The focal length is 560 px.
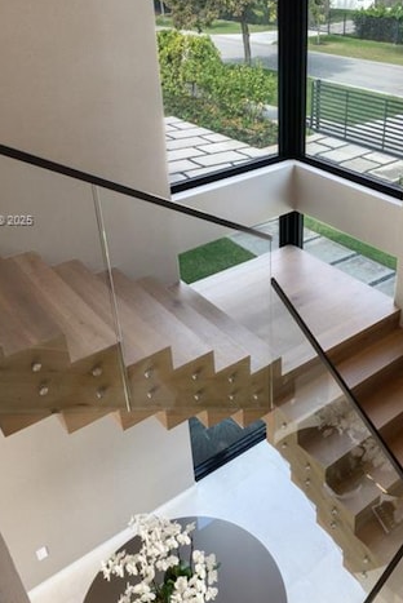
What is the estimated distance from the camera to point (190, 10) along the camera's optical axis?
3.97 meters

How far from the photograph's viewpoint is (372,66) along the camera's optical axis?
4030 millimetres

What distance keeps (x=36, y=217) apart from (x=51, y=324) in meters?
0.96

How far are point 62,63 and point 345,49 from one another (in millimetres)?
2200

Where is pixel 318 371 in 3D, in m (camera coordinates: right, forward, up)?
(0.76, 3.64, -0.43)

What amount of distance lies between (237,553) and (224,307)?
7.03ft

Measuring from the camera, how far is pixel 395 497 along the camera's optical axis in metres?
3.31

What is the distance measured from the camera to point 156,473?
5.25 meters

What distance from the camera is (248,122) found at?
15.6 ft

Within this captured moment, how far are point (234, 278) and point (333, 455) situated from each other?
1348 mm

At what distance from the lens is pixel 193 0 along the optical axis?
3.96 meters

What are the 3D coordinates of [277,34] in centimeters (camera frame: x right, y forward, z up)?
(65, 453, 231)

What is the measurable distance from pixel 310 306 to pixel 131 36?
2513mm

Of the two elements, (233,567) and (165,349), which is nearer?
(165,349)

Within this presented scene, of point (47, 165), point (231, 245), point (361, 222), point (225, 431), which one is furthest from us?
point (225, 431)

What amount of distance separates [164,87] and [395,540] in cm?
339

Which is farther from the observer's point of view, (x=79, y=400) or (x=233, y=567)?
(x=233, y=567)

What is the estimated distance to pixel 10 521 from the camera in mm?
4622

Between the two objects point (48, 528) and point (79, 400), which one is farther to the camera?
point (48, 528)

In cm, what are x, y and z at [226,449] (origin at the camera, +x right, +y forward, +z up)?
(29, 582, -142)

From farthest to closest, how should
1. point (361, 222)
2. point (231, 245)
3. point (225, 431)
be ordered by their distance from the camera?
point (225, 431), point (361, 222), point (231, 245)

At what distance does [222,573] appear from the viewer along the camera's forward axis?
4.72 metres

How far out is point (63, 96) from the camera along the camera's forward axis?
3569 mm
